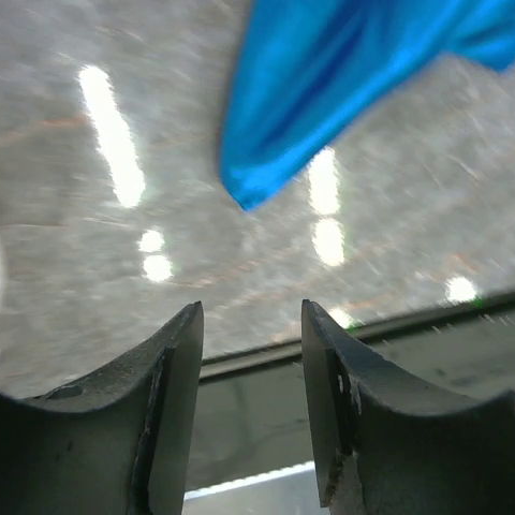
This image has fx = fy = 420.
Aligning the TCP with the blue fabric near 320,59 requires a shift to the right.
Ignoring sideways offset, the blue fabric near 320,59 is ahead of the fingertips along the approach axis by 0.142 meters.
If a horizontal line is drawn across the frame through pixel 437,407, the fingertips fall above it.
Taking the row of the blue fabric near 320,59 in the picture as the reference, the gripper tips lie below it.
